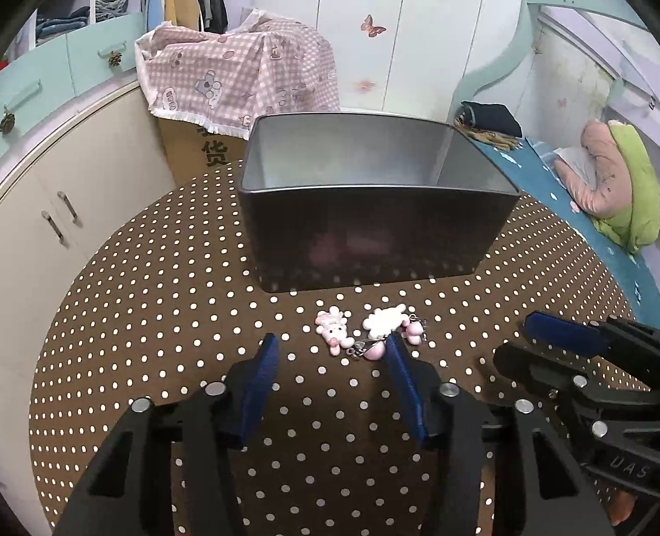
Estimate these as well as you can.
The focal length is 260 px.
**Question:** How far does the camera sit from the brown cloth at 170,294?
**Answer:** Roughly 142 mm from the viewpoint.

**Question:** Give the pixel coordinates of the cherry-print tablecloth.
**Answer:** There isn't a cherry-print tablecloth in this view.

**Question:** At what distance from the camera does the spot at pixel 445,69 appear?
**Answer:** Around 1021 mm.

**Question:** is there a dark tin here
Yes or no?
**Answer:** yes

